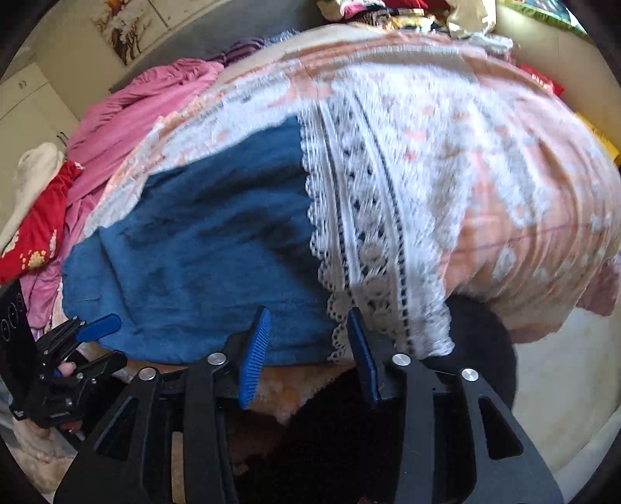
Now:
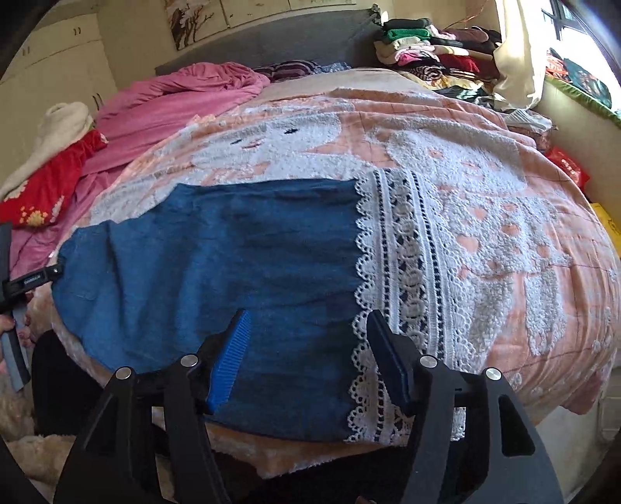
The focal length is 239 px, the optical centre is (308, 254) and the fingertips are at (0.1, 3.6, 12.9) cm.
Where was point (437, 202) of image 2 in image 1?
[381, 111]
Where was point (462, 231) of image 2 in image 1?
[408, 126]
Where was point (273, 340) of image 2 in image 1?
[246, 274]
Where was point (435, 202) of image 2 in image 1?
[379, 111]
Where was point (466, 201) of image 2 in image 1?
[411, 104]
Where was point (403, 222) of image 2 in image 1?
[347, 135]
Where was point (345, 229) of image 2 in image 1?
[289, 155]
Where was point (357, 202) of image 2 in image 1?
[299, 129]
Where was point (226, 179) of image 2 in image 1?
[194, 155]
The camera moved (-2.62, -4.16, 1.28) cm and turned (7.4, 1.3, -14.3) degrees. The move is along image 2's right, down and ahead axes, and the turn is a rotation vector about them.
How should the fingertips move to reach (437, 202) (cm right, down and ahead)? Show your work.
In image 1: (381, 111)
Lens distortion: large, but it mostly cancels out here
Without the rotation = (381, 111) rotated by (-7.4, -1.3, 14.3) degrees = (398, 170)
Disparity in x = 398 − 437 = -39 px
Pixels from centre = 398 − 308 = 90 px
Depth = (focal length × move right − pixels from centre × move ahead) / disparity = (239 × (-2.62) − 90 × 1.28) / (-39) = (-626.18 − 115.2) / (-39) = -741.38 / (-39) = 19.0 cm
Right of the camera ≈ 11.7 cm
Down from the camera ≈ -4.8 cm
From the fingertips = (right, down, depth) − fingertips = (11.7, -4.8, 19.0) − (0.1, 3.6, 12.9) = (11.6, -8.4, 6.1) cm
Between the fingers? no
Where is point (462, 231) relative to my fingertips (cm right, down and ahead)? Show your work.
In image 1: (408, 126)
Lens distortion: too large to triangulate
Depth by eye ≈ 16.5 cm
Right of the camera ≈ 12.6 cm
Down from the camera ≈ -1.9 cm
From the fingertips = (right, down, depth) − fingertips = (12.6, -1.9, 16.5) − (0.1, 3.6, 12.9) = (12.5, -5.5, 3.6) cm
Between the fingers? no
